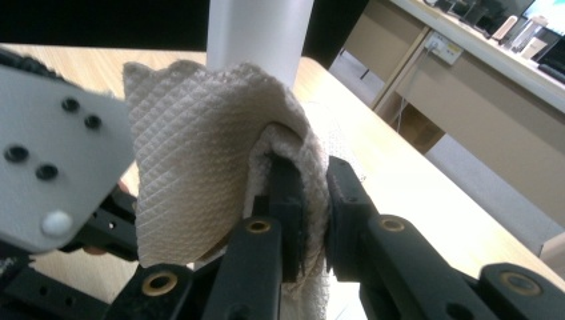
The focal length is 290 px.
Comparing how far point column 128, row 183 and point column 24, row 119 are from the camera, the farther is point column 128, row 183.
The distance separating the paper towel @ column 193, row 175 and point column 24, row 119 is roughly 0.045 m.
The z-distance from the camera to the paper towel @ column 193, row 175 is 0.083 m.
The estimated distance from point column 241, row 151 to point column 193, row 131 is 0.016 m.
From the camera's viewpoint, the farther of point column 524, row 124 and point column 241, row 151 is point column 524, row 124.
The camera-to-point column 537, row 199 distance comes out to 1.275 m.
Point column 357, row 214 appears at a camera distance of 0.072 m.
